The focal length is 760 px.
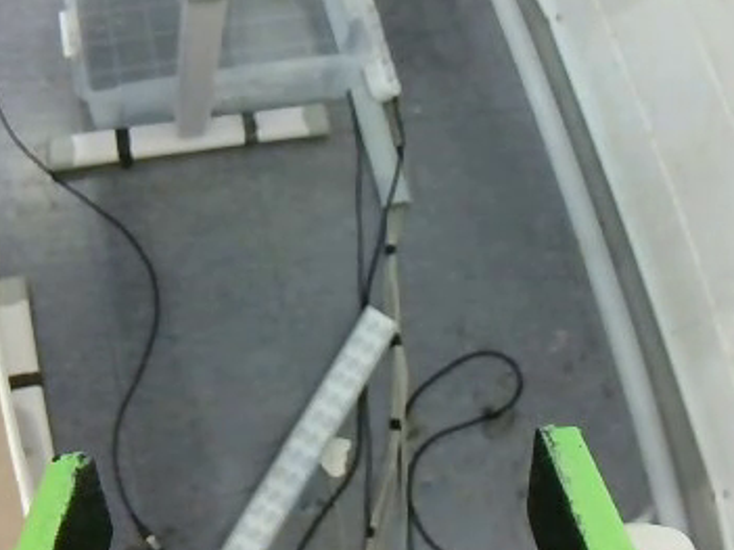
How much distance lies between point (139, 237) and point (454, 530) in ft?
2.375

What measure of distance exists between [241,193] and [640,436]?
86.4cm

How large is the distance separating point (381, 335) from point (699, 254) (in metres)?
0.574

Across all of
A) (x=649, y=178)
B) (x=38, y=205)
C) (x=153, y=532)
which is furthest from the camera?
(x=649, y=178)

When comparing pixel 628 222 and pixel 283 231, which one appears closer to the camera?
pixel 283 231

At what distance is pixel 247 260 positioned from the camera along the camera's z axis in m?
1.280

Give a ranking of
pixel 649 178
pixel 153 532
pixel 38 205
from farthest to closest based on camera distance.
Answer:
pixel 649 178 → pixel 38 205 → pixel 153 532

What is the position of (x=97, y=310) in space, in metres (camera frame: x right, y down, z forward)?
(-0.441, 0.059, 1.192)

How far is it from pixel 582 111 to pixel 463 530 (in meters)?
0.853

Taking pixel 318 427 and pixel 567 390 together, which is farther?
pixel 567 390

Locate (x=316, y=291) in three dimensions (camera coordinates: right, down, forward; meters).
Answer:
(-0.085, 0.029, 1.292)

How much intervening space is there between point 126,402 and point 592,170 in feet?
3.219

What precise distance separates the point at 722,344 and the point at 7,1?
1.480 meters

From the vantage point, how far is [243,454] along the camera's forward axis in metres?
1.184

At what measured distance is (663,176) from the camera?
130.2 centimetres

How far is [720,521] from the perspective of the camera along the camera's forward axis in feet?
4.178

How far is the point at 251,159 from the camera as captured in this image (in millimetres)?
1336

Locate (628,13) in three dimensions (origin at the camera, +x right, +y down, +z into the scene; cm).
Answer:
(48.0, -47.7, 128.3)

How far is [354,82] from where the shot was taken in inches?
54.08

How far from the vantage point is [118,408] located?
1.156m

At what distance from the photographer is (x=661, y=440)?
1.355 m

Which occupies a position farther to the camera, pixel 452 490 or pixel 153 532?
pixel 452 490

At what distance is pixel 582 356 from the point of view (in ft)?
4.519
